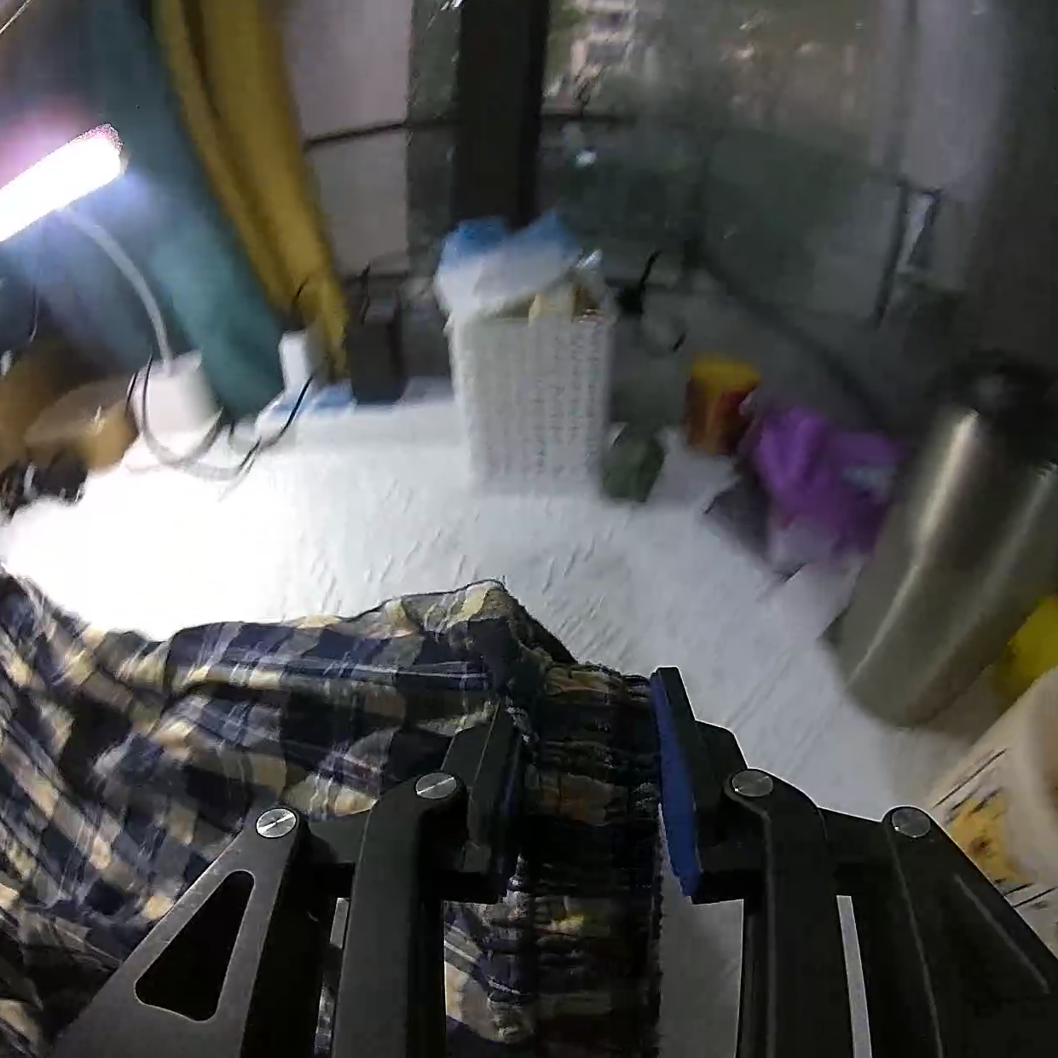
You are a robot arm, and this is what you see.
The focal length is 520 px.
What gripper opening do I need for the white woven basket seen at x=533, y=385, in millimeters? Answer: 90 mm
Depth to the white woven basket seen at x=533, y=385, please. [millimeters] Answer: 295 mm
